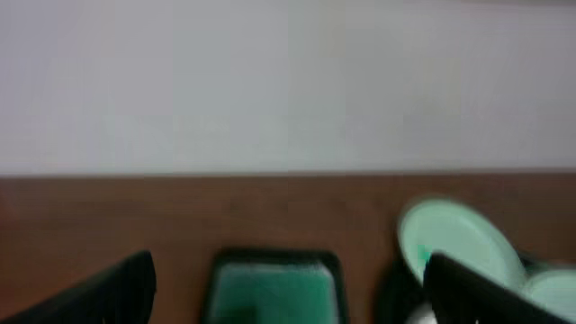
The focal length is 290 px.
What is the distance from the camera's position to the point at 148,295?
9.2 centimetres

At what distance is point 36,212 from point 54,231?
6.9 centimetres

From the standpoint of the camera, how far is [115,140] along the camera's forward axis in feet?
1.791

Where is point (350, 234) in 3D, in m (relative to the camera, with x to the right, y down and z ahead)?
(0.106, 0.127, 0.516)

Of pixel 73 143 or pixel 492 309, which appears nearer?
pixel 492 309

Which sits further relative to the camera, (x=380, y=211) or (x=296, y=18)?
(x=380, y=211)

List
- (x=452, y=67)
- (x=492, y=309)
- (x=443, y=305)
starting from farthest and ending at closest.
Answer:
(x=452, y=67) → (x=443, y=305) → (x=492, y=309)

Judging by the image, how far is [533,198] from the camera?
62.4 centimetres

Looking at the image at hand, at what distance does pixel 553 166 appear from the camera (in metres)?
0.730

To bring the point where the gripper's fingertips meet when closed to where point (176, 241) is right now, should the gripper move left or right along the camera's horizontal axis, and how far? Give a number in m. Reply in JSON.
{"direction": "left", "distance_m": 0.186}

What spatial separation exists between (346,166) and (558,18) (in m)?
0.458

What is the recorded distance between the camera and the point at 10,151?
541 millimetres

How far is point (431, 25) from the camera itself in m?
0.492

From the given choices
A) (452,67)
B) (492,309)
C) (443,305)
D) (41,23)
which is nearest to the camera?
(492,309)

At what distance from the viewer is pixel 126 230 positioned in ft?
1.608

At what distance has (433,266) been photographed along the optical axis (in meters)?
0.089

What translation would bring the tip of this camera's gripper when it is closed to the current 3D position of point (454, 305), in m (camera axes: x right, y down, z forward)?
(0.046, 0.006, -0.016)

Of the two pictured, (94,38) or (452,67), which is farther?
(452,67)

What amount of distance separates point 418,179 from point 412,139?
95mm

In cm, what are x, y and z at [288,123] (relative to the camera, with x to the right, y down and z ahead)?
(-0.4, -7.5, 56.7)

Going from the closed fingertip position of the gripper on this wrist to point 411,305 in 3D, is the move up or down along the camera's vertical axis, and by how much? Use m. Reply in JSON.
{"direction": "down", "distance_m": 0.170}

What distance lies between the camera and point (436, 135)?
630mm

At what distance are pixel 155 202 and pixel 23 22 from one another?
0.332 metres

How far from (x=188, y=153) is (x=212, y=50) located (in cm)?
21.1

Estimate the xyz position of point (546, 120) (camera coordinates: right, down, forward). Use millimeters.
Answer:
(572, -94, 645)

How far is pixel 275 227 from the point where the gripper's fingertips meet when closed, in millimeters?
431
